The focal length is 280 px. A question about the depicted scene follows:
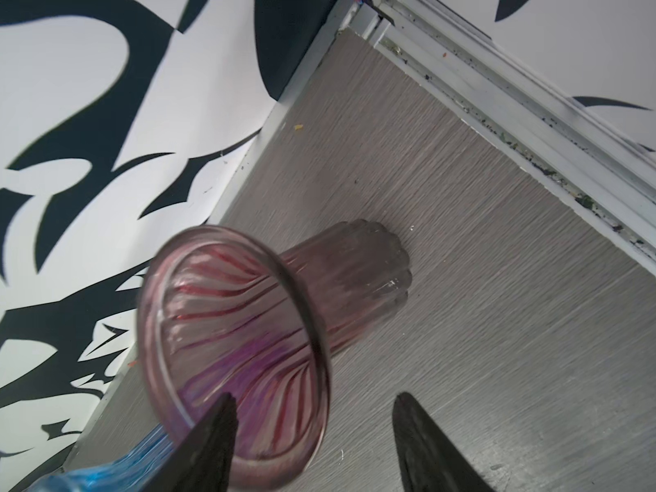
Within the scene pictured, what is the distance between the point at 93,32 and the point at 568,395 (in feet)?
1.500

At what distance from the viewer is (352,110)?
300 mm

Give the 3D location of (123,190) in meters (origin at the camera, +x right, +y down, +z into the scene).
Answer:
(-0.225, -0.057, 0.293)

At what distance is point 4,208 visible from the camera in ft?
0.745

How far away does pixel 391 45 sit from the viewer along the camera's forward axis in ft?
0.963

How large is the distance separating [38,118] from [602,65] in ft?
1.361

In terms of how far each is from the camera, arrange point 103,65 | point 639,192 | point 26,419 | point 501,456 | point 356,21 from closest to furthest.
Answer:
1. point 103,65
2. point 639,192
3. point 501,456
4. point 356,21
5. point 26,419

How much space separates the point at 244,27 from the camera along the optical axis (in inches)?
10.40

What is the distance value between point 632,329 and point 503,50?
24.7cm

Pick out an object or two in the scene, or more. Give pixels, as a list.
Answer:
- maroon vase (345, 263)

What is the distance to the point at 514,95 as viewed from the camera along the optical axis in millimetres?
262

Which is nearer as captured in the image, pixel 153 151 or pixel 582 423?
pixel 582 423

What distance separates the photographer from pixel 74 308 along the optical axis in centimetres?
35.9

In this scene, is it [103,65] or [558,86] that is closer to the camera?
[103,65]

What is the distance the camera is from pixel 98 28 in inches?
7.60

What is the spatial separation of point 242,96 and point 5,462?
0.783 metres

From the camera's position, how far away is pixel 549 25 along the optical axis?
0.682 feet

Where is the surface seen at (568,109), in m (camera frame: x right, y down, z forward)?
(0.205, -0.109, 0.247)
